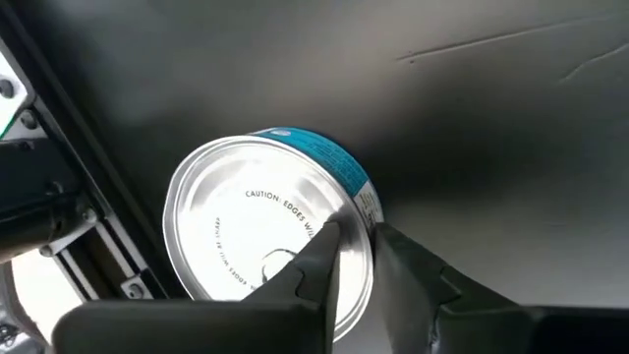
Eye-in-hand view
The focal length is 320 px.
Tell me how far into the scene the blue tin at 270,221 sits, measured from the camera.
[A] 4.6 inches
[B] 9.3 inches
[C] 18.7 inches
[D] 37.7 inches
A
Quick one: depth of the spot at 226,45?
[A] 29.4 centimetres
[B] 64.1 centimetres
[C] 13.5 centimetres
C
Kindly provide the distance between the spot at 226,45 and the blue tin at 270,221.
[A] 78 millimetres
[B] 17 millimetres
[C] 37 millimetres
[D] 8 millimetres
A
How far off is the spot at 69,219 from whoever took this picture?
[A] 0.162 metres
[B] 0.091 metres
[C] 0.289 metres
A
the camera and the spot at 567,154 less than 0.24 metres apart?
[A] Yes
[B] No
A
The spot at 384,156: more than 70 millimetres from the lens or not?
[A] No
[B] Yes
B
